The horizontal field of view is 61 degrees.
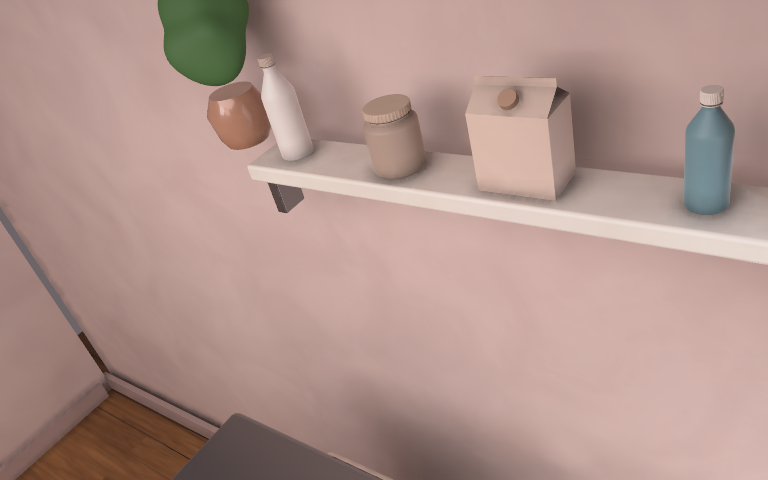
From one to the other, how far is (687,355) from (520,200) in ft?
1.837

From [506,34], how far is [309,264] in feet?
3.296

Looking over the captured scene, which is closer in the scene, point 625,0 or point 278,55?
point 625,0

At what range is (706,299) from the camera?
1229mm

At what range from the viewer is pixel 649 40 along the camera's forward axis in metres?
1.010

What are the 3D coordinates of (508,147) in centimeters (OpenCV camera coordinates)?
(19.6, -14.6, 103.4)

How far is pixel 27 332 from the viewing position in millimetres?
3390

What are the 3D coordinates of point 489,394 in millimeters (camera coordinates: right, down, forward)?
(291, 426, 1811)

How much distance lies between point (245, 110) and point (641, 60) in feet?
2.635

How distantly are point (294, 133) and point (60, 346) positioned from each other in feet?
9.219

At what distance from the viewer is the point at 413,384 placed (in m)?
2.008

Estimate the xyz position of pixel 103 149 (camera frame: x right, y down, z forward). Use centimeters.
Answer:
(-96.0, -31.0, 224.8)

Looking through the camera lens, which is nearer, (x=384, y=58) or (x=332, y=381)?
(x=384, y=58)

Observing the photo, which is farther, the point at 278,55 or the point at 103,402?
the point at 103,402

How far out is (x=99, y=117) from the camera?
2131 millimetres

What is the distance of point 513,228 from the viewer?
1398 mm

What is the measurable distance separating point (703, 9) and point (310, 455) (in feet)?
4.375

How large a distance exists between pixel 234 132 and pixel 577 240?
76.4 centimetres

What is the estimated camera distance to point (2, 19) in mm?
2111

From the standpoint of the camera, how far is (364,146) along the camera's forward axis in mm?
1369

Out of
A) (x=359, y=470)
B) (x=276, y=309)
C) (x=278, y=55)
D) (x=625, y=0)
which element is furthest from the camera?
(x=276, y=309)

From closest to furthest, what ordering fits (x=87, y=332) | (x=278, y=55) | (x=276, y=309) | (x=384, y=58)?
(x=384, y=58) → (x=278, y=55) → (x=276, y=309) → (x=87, y=332)

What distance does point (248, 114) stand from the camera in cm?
142.2
